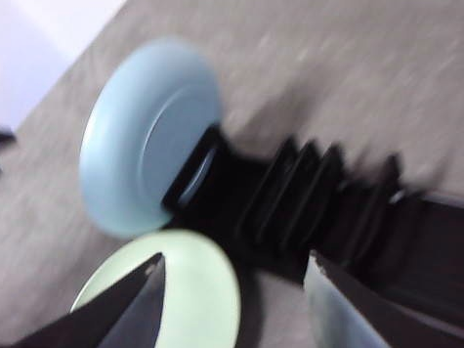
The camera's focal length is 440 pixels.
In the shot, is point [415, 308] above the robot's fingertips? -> No.
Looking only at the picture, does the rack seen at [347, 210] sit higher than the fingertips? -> Yes.
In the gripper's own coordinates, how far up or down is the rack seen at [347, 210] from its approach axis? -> Go 10.3 centimeters down.
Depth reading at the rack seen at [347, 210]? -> Somewhere near 40.9 centimeters.
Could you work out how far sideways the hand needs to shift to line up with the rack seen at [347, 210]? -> Best guess: 10.3 centimeters to the right.
